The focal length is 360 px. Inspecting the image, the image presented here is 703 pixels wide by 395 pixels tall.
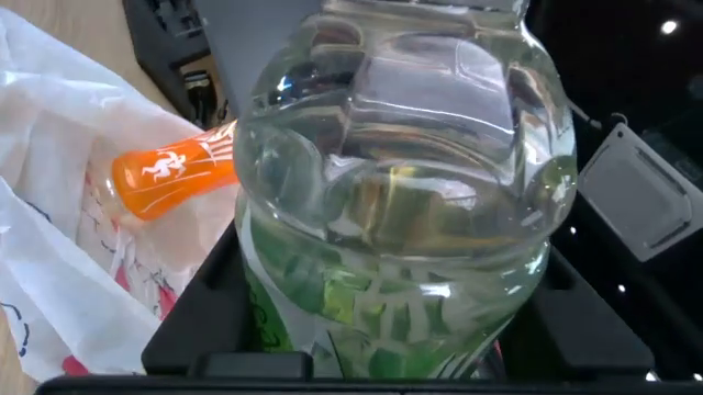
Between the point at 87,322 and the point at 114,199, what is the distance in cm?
14.9

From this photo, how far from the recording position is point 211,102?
0.78 m

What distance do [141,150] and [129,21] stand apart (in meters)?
0.42

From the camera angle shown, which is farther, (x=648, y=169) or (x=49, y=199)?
(x=648, y=169)

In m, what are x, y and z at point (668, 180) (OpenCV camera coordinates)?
(2.183, -0.107, 2.439)

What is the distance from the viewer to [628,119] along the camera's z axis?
2.64 m

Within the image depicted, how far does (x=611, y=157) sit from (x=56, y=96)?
3.33 m

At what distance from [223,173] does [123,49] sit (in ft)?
1.21

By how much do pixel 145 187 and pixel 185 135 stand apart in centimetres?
6.6

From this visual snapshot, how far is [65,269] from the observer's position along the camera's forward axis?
0.19 m

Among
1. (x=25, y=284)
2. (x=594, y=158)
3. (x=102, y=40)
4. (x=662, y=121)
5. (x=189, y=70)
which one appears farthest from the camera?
(x=594, y=158)

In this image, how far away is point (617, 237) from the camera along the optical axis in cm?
292.0

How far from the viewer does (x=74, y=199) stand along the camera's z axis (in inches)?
10.75

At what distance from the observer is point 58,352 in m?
0.19

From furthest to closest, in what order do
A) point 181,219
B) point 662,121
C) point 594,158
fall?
point 594,158 → point 662,121 → point 181,219

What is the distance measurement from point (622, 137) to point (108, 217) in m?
3.21

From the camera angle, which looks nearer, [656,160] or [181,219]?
[181,219]

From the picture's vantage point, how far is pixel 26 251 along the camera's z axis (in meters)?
0.18

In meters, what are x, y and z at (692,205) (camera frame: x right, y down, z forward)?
(2.279, 0.064, 2.369)

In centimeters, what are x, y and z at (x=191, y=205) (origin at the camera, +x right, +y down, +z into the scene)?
(-18.8, 1.1, 42.5)

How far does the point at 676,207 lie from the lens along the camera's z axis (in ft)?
8.07

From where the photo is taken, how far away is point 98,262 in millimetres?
274
